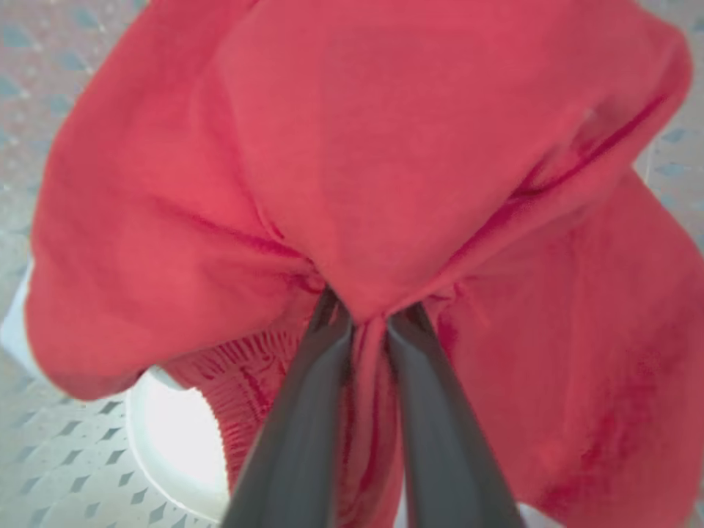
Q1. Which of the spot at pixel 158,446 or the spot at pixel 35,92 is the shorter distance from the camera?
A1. Comparing the spot at pixel 158,446 with the spot at pixel 35,92, the nearer to the camera is the spot at pixel 35,92.

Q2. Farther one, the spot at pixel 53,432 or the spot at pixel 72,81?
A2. Of the spot at pixel 53,432 and the spot at pixel 72,81, the more distant from the viewpoint is the spot at pixel 53,432.

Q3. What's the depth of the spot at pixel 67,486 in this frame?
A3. From the look of it, the spot at pixel 67,486 is 13.8cm from the camera.

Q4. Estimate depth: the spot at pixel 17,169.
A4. The spot at pixel 17,169 is at a depth of 10.8cm.

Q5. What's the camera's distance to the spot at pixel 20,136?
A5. From the viewpoint of this photo, the spot at pixel 20,136 is 10.5cm away.

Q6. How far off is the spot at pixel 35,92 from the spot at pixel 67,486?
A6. Measured point to point, the spot at pixel 67,486 and the spot at pixel 35,92 are 13.8cm apart.

